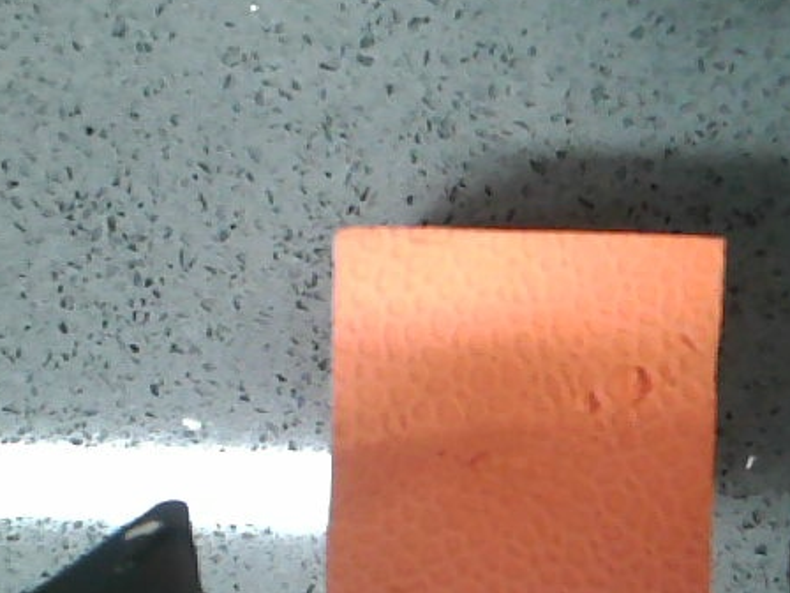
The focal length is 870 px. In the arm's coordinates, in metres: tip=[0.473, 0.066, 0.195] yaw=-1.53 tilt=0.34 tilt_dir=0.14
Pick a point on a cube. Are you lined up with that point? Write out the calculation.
Cube: at (528, 422)
Spot straight below the gripper: (518, 527)
Gap right in the image ≈ 0.002 m
Gap up in the image ≈ 0.016 m
Image right, in the arm's axes = (cos(yaw), sin(yaw)) = (cos(-1.53), sin(-1.53)) = (0.041, -0.999)
Image up, in the arm's axes = (-sin(yaw), cos(yaw)) = (0.999, 0.041)
Move = gap right × image right + gap up × image up = 0.002 × (0.041, -0.999) + 0.016 × (0.999, 0.041) = (0.016, -0.001) m
New position = tip + move = (0.473, 0.066) + (0.016, -0.001) = (0.489, 0.065) m
Length of the move = √(0.016² + (-0.001)²) = 0.016 m
Lined up (within 0.02 m)? 0.016 < 0.02, so yes
